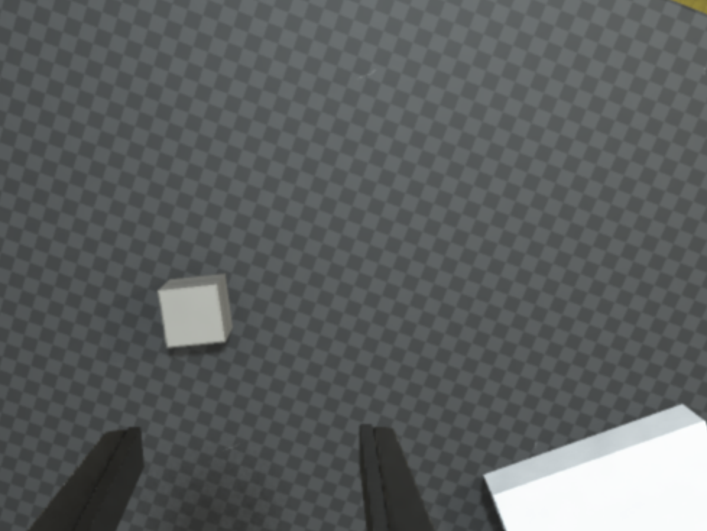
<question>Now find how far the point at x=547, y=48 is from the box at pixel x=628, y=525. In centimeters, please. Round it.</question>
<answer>Best guess: 26 cm.</answer>
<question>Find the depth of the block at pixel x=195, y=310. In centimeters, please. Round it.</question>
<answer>It's about 35 cm away.</answer>
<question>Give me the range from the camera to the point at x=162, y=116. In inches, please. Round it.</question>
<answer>The camera is 14 in from the point at x=162, y=116.</answer>
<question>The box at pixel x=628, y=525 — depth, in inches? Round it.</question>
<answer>It's 15 in away.</answer>
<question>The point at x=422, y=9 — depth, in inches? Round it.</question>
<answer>Roughly 14 in from the viewpoint.</answer>
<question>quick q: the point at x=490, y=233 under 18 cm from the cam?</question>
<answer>No.</answer>
